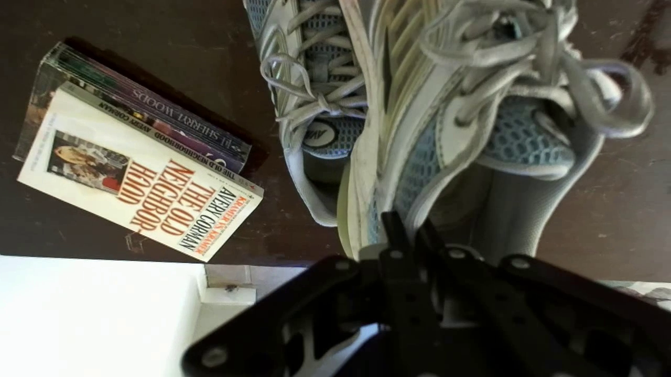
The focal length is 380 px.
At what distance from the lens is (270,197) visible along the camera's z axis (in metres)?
0.42

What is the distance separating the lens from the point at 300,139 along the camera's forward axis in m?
0.25

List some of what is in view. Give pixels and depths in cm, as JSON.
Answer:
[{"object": "table", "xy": [173, 26], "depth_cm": 30.8}, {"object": "raised shoe", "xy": [445, 125], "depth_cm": 14.5}]

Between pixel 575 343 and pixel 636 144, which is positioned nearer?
pixel 575 343

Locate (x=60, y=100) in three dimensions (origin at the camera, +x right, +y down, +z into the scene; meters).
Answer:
(-0.212, -0.070, 0.294)

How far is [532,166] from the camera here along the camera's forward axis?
141 mm

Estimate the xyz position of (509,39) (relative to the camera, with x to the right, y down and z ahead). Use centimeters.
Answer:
(6.3, -5.6, 14.1)

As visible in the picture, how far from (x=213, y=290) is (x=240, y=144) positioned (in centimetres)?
153.2

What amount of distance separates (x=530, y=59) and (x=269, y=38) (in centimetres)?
17.7

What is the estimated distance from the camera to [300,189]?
1.025 feet

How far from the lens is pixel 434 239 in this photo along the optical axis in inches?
5.56

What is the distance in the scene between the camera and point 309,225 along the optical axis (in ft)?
1.48

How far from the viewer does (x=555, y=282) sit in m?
0.11

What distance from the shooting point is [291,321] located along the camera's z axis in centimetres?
9.6

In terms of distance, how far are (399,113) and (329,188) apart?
0.19 m

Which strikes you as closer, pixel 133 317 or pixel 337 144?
pixel 337 144

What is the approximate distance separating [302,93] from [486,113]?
12.9cm

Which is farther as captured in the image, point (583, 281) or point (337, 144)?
point (337, 144)
